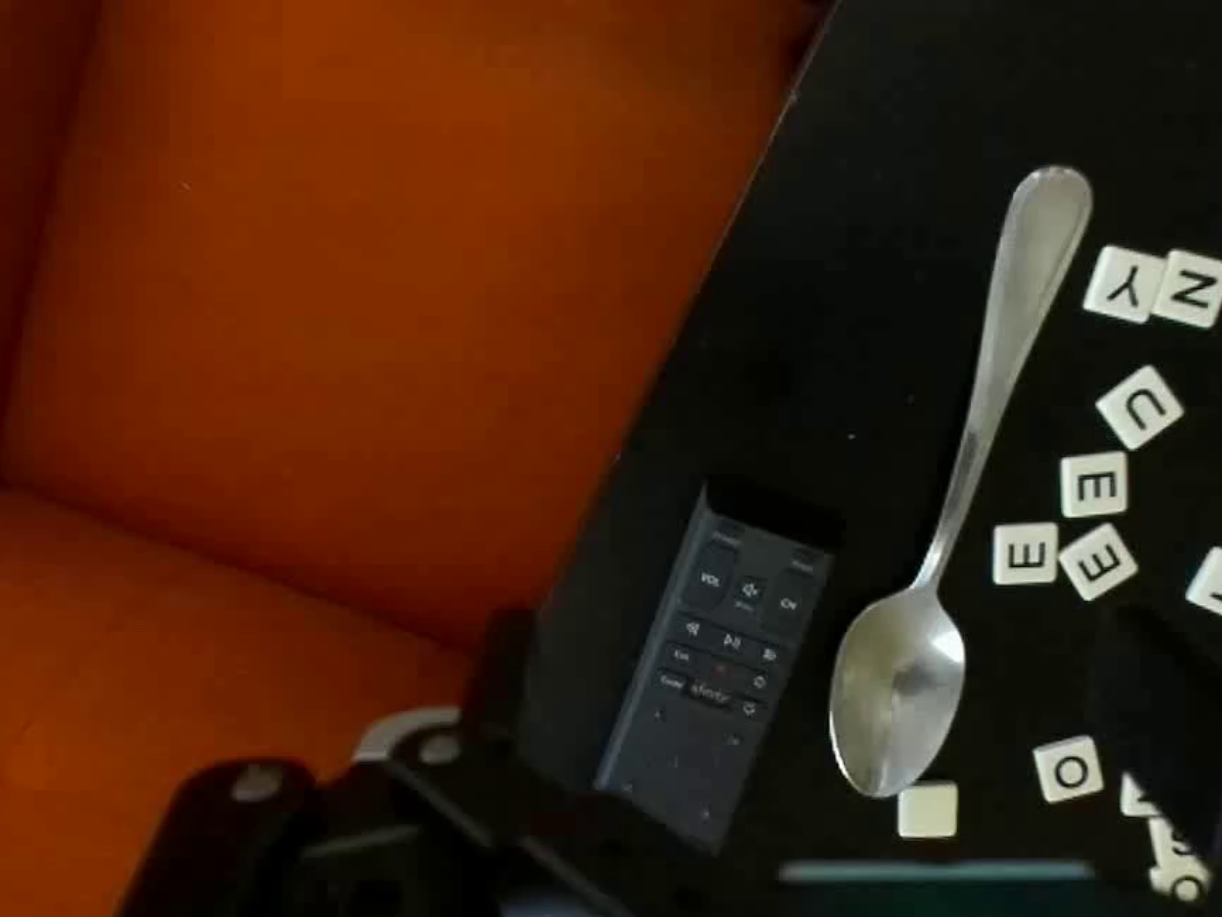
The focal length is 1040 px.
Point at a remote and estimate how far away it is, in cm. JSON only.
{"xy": [717, 665], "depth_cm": 32.1}
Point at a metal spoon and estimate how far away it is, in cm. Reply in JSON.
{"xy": [902, 684], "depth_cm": 32.7}
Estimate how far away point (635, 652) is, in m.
0.341
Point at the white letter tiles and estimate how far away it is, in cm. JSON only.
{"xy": [1092, 484], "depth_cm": 32.0}
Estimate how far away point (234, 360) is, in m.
0.759
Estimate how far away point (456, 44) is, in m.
0.700
